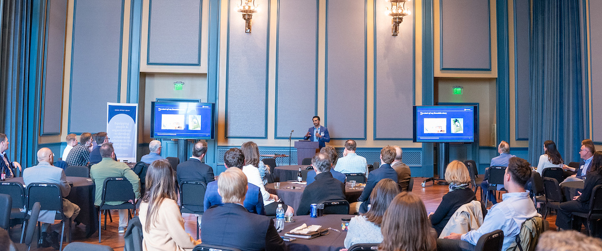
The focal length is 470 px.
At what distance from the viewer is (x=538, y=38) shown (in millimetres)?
10680

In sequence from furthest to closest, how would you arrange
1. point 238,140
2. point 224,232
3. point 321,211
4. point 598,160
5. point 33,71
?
point 238,140 → point 33,71 → point 598,160 → point 321,211 → point 224,232

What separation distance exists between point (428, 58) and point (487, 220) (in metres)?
8.75

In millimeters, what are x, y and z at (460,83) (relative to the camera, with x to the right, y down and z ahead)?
(4084, -1070, 11904)

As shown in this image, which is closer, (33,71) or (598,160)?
(598,160)

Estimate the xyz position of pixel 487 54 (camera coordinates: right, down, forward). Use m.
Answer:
(4.51, -1.71, 11.23)

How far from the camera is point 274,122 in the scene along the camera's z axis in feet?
36.6

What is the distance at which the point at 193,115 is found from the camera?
1041cm

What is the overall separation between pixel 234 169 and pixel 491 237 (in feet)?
5.11

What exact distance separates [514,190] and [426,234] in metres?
1.29

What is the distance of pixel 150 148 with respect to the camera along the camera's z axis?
6.69 metres

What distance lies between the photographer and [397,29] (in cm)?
1098

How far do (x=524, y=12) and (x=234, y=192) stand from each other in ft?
35.1

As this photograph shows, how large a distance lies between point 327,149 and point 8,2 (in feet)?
21.8

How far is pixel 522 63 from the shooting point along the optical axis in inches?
440

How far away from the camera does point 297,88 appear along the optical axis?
11161 mm

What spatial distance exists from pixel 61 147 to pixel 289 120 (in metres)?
5.11

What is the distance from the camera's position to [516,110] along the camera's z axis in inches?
439

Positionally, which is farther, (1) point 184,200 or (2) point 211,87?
(2) point 211,87

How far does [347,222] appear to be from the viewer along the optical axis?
3.46 m

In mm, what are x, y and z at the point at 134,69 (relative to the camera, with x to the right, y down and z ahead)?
(-3849, -1306, 11097)

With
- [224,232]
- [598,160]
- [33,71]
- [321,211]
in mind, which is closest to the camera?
[224,232]

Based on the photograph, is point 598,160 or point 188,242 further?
point 598,160
